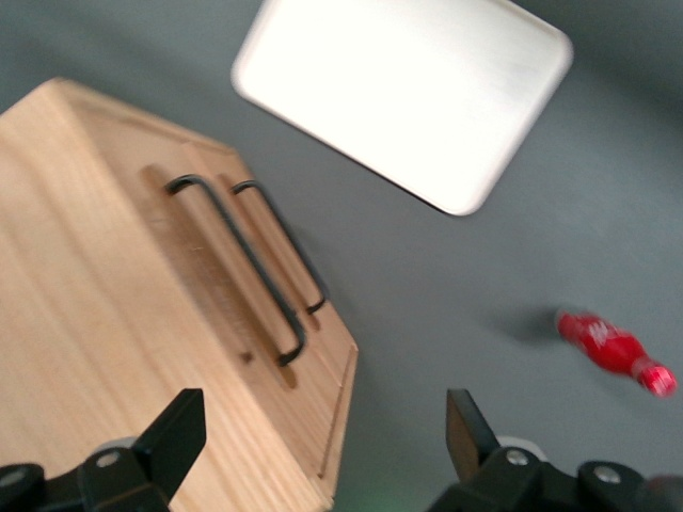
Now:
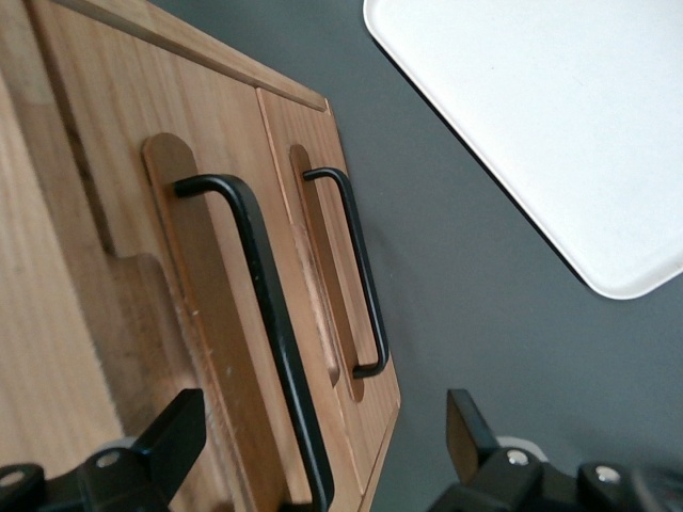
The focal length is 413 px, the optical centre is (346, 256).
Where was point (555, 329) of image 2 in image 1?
[439, 250]
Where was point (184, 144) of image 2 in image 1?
[161, 170]
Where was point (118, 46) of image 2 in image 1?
[116, 126]
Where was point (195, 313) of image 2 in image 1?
[197, 248]
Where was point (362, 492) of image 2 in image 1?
[339, 385]
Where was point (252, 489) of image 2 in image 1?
[257, 338]
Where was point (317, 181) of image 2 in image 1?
[243, 193]
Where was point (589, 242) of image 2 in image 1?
[436, 185]
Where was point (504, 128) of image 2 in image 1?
[356, 130]
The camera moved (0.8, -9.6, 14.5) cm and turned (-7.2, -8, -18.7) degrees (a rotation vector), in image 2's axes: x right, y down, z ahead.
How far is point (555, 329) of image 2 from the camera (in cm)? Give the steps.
Same point in image 1: (439, 250)
Lens distortion: small
Corrected for the turn = (439, 250) rotated by (7.2, 8, 18.7) degrees = (507, 239)
Disparity in y = 239 - 329 = -90 px
Pixels from centre = 239 - 256 = -17 px
Depth = (focal length × move down - pixels from centre × move ahead) / disparity = (413 × (-9.6) - (-17) × 14.5) / (-90) = (-3964.8 - (-246.5)) / (-90) = -3718.3 / (-90) = 41.3 cm
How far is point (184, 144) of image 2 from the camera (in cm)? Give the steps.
Same point in image 1: (161, 170)
Lens distortion: small
Corrected for the turn = (161, 170) rotated by (7.2, 8, 18.7) degrees = (264, 74)
Disparity in x = 264 - 184 = 80 px
Pixels from centre = 264 - 346 = -82 px
Depth = (focal length × move right - pixels from centre × move ahead) / disparity = (413 × 0.8 - (-82) × 14.5) / 80 = (330.4 - (-1189)) / 80 = 1519.4 / 80 = 19.0 cm
